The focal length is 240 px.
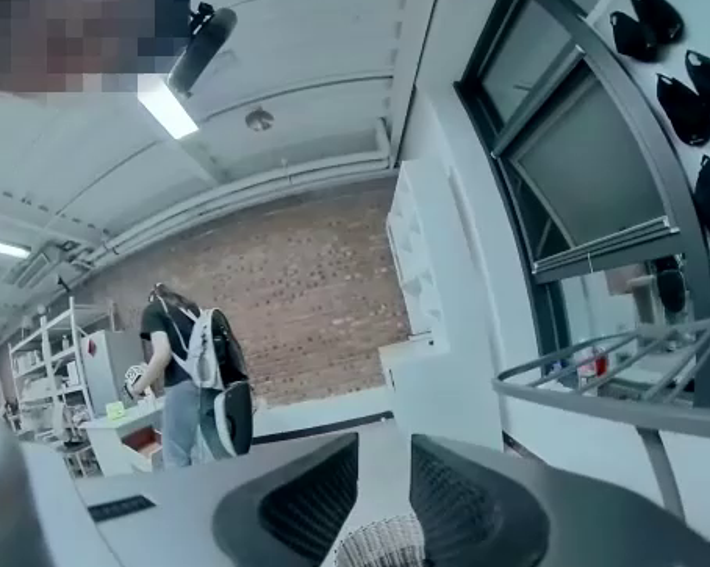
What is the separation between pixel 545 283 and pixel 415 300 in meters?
1.209

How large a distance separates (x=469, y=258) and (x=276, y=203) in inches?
85.99

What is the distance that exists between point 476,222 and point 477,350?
75.2cm

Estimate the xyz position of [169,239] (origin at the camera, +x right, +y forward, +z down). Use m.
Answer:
(-2.311, 2.640, -0.604)

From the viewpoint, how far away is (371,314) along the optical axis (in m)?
2.385

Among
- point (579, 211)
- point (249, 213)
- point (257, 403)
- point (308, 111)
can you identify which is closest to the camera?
point (579, 211)

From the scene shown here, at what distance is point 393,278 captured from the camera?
2432mm

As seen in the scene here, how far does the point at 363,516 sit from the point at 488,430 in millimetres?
878

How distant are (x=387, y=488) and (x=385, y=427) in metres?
0.893

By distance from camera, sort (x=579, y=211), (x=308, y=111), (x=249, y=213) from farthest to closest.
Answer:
1. (x=249, y=213)
2. (x=308, y=111)
3. (x=579, y=211)

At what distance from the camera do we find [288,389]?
230.4cm

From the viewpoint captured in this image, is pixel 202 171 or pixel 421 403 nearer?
pixel 421 403

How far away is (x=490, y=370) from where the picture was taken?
45.78 inches

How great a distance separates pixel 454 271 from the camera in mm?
1266

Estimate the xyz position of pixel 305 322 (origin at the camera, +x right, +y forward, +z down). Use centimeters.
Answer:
(-51.0, 240.7, 39.3)

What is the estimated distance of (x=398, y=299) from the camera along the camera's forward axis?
2.396 metres

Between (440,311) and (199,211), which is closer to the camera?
(440,311)

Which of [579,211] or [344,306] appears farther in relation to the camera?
[344,306]

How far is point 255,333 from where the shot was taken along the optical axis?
2.413 m

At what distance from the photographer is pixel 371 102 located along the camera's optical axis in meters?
1.972

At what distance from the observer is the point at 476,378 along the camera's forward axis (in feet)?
3.800

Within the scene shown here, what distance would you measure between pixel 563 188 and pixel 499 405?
1374 mm

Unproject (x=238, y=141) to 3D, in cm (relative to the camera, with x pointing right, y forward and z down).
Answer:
(-112.9, 208.5, -138.6)
